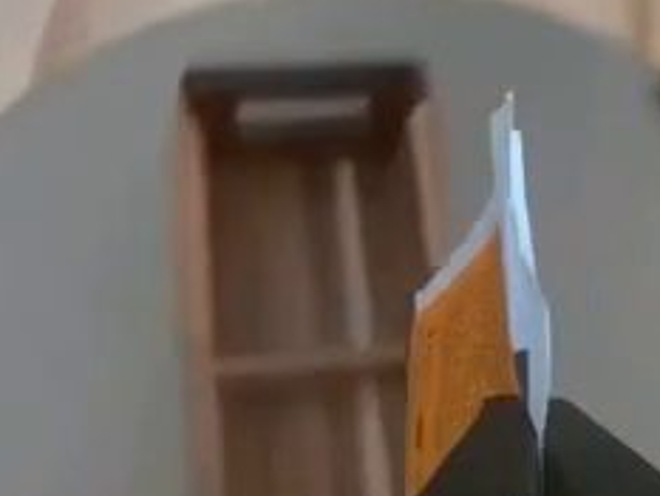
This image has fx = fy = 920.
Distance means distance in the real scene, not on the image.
The vector from the point at (327, 364) to the point at (451, 106) has a length of 0.127m.
The distance between the camera and the point at (327, 364) comes out to 0.253m.
The picture puts the point at (601, 242) at a depth of 0.324m.
